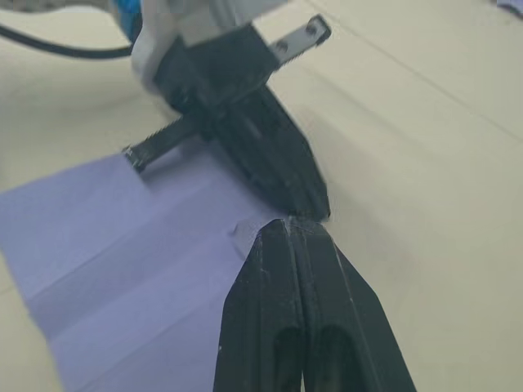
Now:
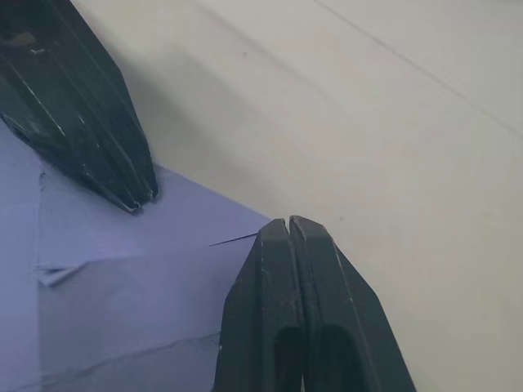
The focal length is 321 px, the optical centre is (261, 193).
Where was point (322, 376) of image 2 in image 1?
on the gripper
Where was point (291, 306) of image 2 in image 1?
on the gripper
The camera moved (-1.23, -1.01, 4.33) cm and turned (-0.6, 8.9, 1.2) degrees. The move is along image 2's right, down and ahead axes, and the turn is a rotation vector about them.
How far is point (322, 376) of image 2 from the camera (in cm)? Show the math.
In image 1: it moves with the camera, so can't triangulate
Estimated depth ≈ 6.1 cm
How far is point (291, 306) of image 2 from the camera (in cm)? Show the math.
In image 1: it moves with the camera, so can't triangulate
Estimated depth ≈ 6.0 cm
